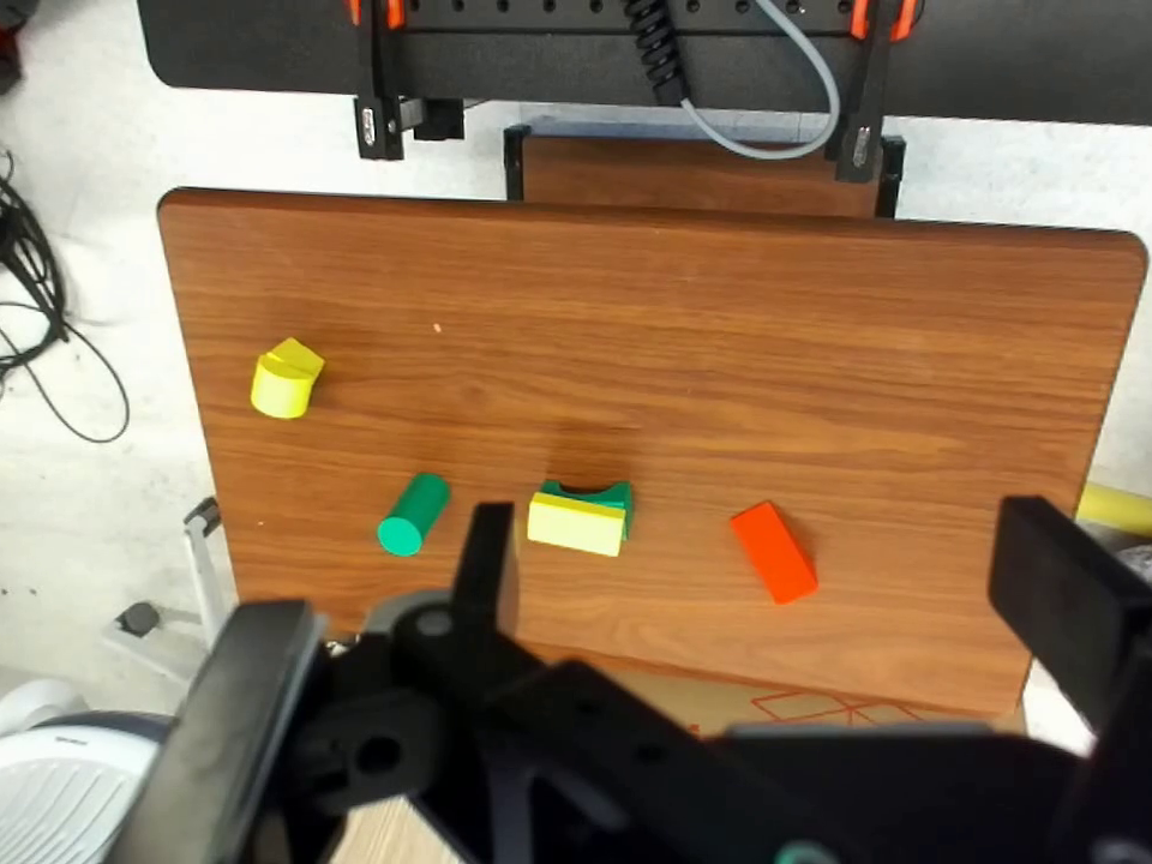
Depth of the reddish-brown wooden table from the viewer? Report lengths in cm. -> Around 52.5 centimetres.
